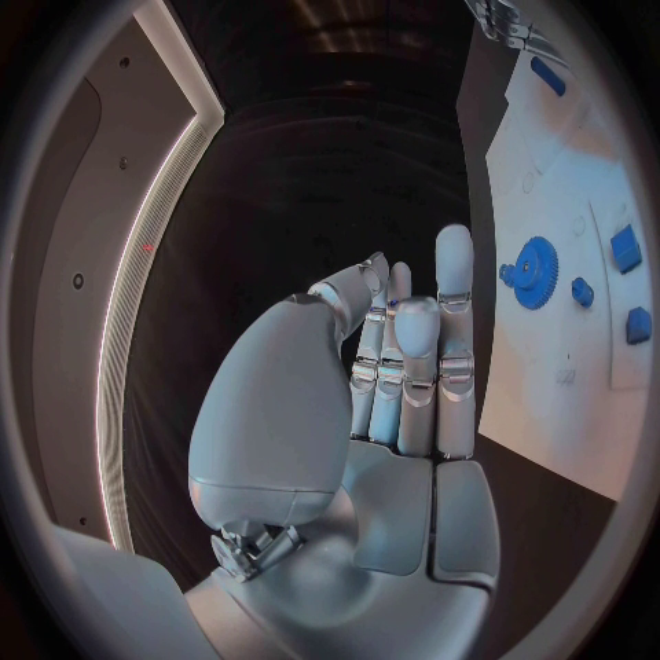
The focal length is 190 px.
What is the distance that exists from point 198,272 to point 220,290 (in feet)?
0.654

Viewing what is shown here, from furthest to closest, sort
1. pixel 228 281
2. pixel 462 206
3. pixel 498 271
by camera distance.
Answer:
pixel 228 281
pixel 462 206
pixel 498 271

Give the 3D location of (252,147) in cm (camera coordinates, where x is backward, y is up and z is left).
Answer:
(-79.3, 81.2, 44.4)

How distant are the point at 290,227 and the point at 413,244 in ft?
1.472

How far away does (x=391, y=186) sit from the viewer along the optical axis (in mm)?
610

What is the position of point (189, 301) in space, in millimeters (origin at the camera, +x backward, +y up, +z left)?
(-744, 113, 691)

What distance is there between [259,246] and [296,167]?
0.339 m

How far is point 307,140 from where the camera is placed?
71.2 cm

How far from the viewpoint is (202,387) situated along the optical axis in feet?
2.141

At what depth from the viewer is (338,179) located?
65.3 centimetres

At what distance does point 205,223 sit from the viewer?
0.795 meters

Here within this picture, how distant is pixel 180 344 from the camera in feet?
2.361

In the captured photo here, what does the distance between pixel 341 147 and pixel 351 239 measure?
1.298ft

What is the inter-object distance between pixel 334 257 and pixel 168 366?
89.8cm

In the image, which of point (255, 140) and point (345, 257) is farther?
point (255, 140)

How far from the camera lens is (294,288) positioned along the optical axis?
63.0cm

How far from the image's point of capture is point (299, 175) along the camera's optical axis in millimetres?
693

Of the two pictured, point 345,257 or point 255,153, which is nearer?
point 345,257

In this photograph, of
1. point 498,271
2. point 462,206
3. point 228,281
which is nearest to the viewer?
point 498,271

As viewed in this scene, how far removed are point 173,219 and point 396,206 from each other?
1344mm

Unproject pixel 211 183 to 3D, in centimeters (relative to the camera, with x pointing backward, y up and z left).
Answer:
(-83.9, 69.8, 71.8)

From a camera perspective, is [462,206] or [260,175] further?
[260,175]

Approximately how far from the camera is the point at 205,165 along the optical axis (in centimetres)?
89.3
